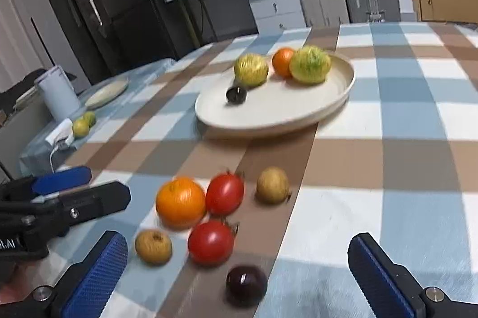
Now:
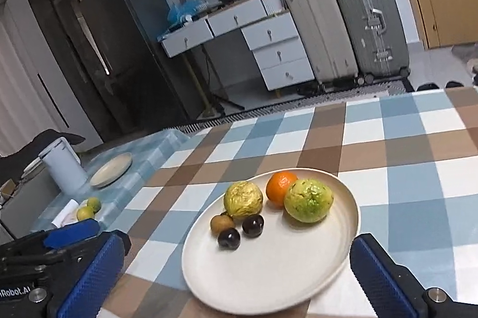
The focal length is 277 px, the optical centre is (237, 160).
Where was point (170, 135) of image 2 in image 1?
[166, 64]
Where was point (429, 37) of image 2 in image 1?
[423, 10]
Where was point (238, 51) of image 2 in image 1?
[235, 1]
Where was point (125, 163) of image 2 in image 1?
[121, 86]
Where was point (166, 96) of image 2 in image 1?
[160, 40]
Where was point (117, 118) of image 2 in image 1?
[108, 62]
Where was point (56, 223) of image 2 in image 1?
[49, 139]
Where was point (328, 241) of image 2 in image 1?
[327, 94]
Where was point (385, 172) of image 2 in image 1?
[373, 61]
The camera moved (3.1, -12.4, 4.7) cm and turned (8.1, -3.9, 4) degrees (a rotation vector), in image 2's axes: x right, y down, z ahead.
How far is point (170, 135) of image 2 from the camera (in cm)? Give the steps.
Match in image 1: (166, 64)
Lens distortion: too large to triangulate
Estimated depth: about 107.3 cm
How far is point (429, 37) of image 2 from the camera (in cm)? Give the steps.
Match in image 1: (423, 10)
Lens distortion: too large to triangulate
Estimated depth: about 160.5 cm
